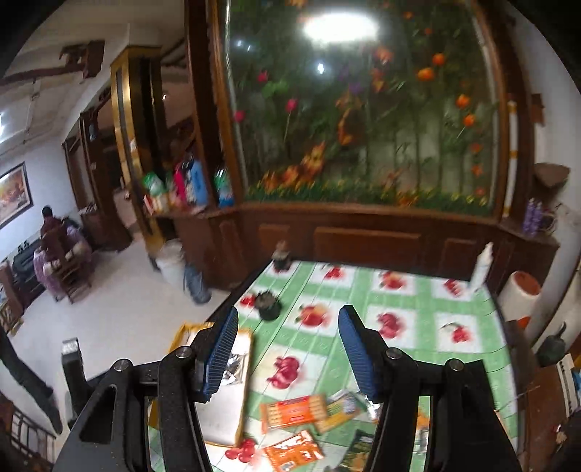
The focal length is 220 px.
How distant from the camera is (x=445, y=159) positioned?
1016 millimetres

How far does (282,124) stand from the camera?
1.252m

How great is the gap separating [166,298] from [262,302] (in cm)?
172.0

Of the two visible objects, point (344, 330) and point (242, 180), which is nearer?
point (344, 330)

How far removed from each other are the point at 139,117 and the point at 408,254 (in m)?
2.544

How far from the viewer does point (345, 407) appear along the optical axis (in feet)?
1.091

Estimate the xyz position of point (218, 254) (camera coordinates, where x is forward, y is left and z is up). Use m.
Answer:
(1.703, 0.542, -0.032)

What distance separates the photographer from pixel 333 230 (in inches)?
55.50

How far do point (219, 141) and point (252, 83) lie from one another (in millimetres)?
562

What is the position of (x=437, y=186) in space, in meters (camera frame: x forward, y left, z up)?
(1.115, -0.932, 0.401)

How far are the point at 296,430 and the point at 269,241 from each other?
1.395 metres

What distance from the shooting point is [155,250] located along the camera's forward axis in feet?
6.881

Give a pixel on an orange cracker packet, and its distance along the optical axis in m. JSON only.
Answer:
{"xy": [294, 412], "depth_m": 0.324}

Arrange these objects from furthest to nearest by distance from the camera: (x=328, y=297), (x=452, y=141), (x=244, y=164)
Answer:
1. (x=244, y=164)
2. (x=452, y=141)
3. (x=328, y=297)

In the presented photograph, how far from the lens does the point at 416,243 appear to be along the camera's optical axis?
1.240 m

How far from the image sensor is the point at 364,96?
98.6cm

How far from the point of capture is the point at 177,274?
1.892m

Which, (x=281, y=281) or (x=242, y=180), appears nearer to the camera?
(x=281, y=281)

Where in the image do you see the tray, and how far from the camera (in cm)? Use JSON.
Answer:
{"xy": [221, 410], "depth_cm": 36.1}
